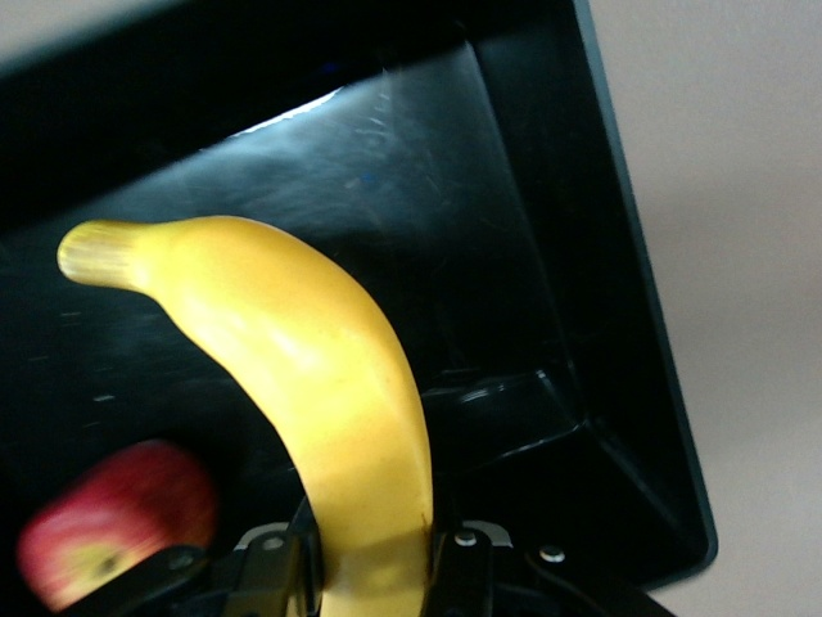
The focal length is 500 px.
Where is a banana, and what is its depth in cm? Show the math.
Location: (308, 373)
Edges: (170, 223), (426, 561)
Size in pixels = √((426 − 170)² + (561 − 223)²) = 424 px
Real size ≈ 10.8 cm
Depth = focal length × real size / size in pixels = 500 × 10.8 / 424 = 12.7 cm
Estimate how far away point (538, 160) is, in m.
0.21
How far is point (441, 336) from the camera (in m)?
0.26
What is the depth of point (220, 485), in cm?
27.7
